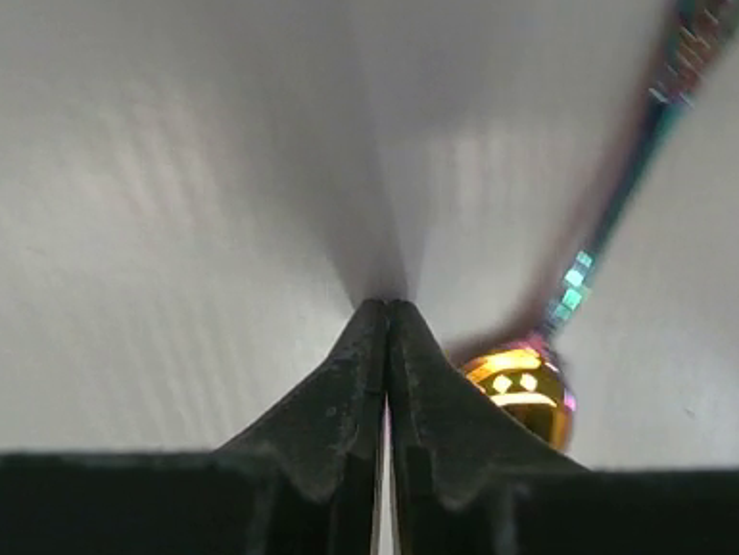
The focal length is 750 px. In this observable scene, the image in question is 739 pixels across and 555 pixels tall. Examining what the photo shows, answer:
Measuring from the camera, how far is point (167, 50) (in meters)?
0.113

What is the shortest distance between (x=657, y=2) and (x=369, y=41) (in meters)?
0.045

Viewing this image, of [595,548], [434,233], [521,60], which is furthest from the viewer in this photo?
[434,233]

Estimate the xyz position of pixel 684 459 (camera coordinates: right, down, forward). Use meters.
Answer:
(0.081, 0.047, 0.193)

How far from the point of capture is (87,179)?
12.7 cm

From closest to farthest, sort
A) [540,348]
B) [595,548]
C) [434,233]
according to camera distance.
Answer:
1. [595,548]
2. [434,233]
3. [540,348]

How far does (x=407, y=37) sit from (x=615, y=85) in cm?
3.6

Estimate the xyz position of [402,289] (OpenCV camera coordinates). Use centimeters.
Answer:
(0.6, 0.2, 14.7)

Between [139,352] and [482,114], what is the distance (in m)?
0.085

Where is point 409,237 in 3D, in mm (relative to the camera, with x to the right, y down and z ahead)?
(8, -8, 139)

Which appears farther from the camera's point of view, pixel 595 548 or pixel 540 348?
pixel 540 348

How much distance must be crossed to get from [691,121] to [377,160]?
0.178ft

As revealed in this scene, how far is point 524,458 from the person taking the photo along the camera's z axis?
0.250 ft

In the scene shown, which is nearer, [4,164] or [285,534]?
[285,534]

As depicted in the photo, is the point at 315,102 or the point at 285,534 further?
the point at 315,102

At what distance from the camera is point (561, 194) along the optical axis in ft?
0.440

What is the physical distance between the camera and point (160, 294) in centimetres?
14.5

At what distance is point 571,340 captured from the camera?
16.0 cm

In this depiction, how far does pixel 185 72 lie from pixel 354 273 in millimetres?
50

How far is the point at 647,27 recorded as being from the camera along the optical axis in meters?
0.113

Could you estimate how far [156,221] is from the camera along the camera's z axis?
13.4 cm

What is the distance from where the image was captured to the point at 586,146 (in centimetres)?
12.7

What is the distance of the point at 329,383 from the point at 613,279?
0.243ft
